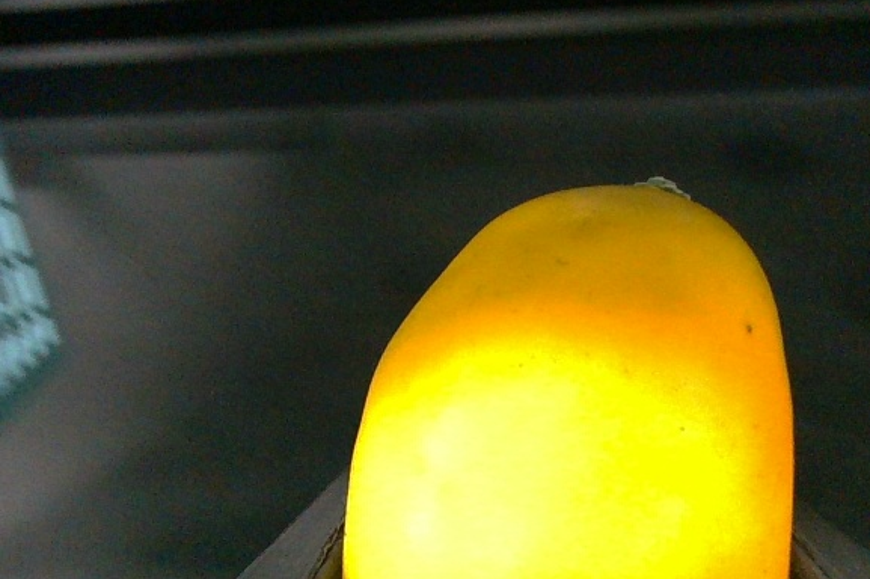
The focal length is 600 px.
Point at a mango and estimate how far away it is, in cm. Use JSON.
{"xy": [573, 451], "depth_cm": 6.4}
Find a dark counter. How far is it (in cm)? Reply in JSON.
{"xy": [195, 270], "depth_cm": 51.6}
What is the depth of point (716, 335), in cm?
7.0
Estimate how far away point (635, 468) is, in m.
0.064
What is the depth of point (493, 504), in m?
0.064
